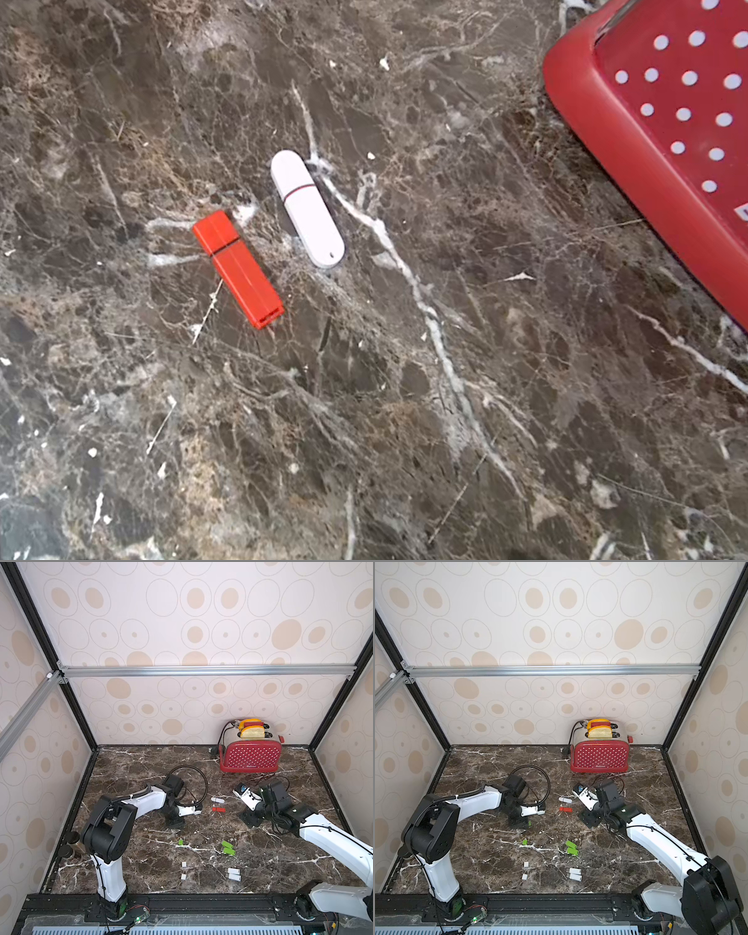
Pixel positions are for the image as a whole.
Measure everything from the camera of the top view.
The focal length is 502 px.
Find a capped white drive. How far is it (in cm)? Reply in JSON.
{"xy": [307, 210], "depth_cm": 24.7}
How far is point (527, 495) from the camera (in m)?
0.245
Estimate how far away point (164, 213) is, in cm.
24.1
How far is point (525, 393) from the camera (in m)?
0.257
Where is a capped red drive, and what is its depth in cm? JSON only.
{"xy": [237, 266], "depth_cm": 23.4}
